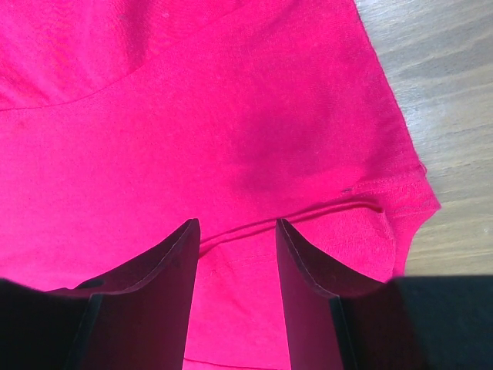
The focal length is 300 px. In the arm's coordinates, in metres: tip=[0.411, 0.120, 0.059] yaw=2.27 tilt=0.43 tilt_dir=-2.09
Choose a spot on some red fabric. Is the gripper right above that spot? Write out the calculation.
Red fabric: at (152, 115)
Spot straight below the gripper: (249, 187)
Gap right in the image ≈ -0.055 m
Gap up in the image ≈ 0.044 m
Image right, in the arm's axes = (cos(yaw), sin(yaw)) = (cos(2.27), sin(2.27)) = (-0.644, 0.765)
Image up, in the arm's axes = (-sin(yaw), cos(yaw)) = (-0.765, -0.644)
Move = gap right × image right + gap up × image up = -0.055 × (-0.644, 0.765) + 0.044 × (-0.765, -0.644) = (0.002, -0.070) m
New position = tip + move = (0.411, 0.120) + (0.002, -0.070) = (0.413, 0.050) m
Length of the move = √(0.002² + (-0.070)²) = 0.070 m
Lined up (within 0.02 m)? 0.070 ≥ 0.02, so no
